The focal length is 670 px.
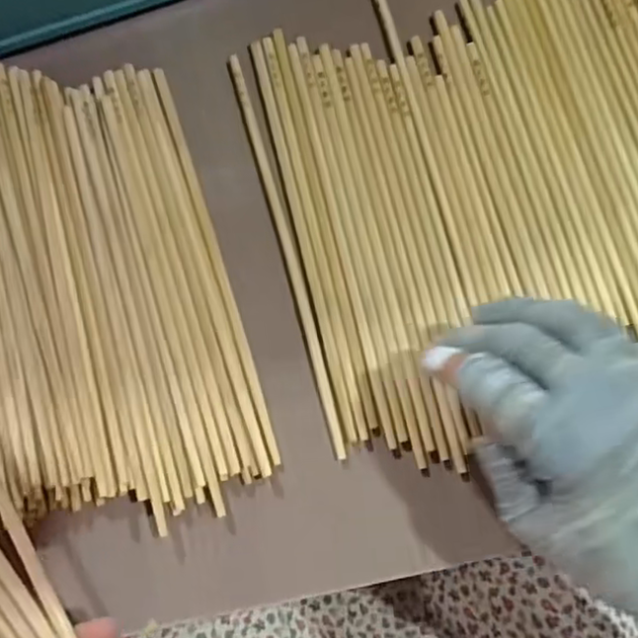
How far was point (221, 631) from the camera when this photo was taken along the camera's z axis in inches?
15.51

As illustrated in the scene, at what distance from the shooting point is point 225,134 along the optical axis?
15.15 inches

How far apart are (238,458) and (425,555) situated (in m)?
0.102

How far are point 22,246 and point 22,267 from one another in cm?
1.2

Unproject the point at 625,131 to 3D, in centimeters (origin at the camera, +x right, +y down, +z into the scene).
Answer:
(17.0, -10.4, 37.2)

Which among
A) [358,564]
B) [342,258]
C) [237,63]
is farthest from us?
[237,63]

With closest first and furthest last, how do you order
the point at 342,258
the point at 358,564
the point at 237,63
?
the point at 358,564
the point at 342,258
the point at 237,63

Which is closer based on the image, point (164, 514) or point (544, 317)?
point (544, 317)

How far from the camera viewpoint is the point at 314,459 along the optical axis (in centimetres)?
33.6

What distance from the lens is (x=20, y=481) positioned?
319mm

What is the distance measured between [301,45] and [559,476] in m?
0.284

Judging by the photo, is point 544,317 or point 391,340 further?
point 391,340

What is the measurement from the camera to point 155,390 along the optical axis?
33.9cm

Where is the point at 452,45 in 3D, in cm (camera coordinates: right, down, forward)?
(7.8, -16.0, 39.2)

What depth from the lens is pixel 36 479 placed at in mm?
320

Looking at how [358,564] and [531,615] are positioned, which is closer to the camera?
[358,564]

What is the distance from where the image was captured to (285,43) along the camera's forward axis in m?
0.396

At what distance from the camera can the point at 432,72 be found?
0.388 metres

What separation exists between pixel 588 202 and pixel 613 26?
0.113m

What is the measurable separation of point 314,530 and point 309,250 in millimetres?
145

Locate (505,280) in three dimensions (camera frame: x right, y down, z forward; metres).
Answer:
(0.098, -0.020, 0.352)

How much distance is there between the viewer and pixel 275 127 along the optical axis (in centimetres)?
38.4

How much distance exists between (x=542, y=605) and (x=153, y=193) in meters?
0.315
